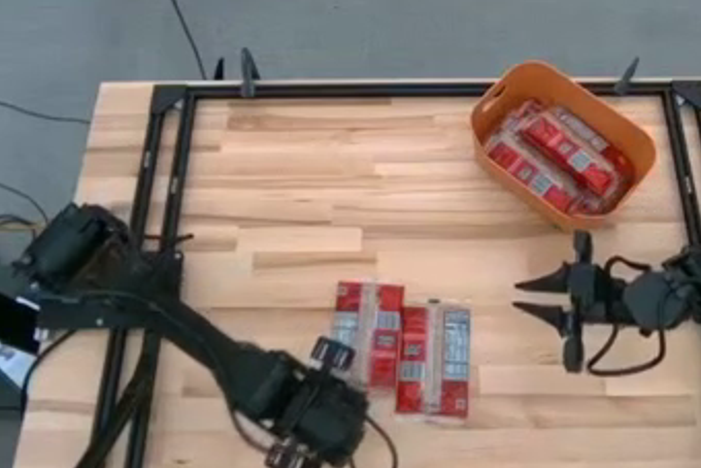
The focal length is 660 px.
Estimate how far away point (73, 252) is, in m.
0.661
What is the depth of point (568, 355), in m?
0.807
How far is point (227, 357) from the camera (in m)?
0.688
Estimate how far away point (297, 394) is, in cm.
74.0
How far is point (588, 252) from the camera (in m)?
0.866
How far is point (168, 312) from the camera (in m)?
0.659
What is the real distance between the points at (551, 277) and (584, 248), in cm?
5.8
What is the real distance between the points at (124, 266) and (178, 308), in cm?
6.6
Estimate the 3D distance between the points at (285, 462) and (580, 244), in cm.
47.3
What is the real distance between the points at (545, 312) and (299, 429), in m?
0.339
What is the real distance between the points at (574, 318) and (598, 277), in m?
0.073
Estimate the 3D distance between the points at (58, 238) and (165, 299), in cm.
12.4
